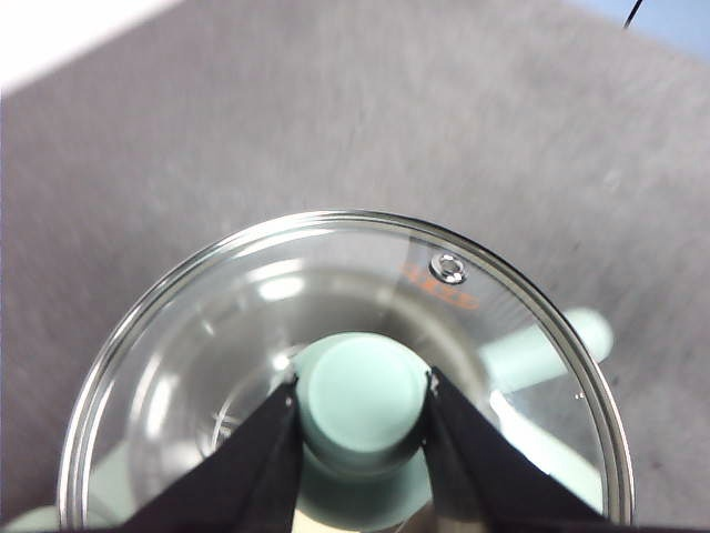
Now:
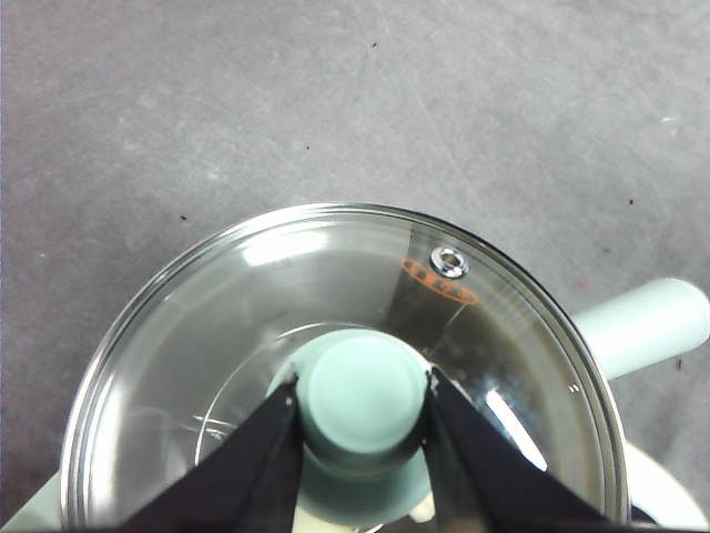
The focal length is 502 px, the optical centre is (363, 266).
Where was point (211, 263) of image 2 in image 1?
moved
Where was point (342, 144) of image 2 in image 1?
[333, 201]
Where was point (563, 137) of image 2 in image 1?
[519, 192]
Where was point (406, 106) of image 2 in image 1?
[387, 169]
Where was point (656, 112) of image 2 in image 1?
[600, 171]
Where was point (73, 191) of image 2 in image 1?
[113, 242]
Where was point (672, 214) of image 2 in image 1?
[612, 256]
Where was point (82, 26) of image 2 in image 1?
[120, 107]
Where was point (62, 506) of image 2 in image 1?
moved
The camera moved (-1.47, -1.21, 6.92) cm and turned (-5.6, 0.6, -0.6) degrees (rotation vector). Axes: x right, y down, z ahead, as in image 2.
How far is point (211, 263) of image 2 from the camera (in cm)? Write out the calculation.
Same point in image 1: it moved, so can't triangulate
Depth by eye ~ 16.7 cm
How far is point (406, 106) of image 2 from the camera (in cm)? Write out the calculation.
Same point in image 1: (387, 169)
Lens distortion: small
With the camera's turn undone = (387, 169) rotated by (5.6, -0.6, 0.6) degrees = (384, 117)
Disparity in x = 384 - 406 = -22 px
Pixels from centre = 384 - 363 = 21 px
Depth = (focal length * move right - pixels from centre * move ahead) / disparity = (502 * (-1.47) - 21 * 6.92) / (-22) = (-737.94 - 145.32) / (-22) = -883.26 / (-22) = 40.1 cm
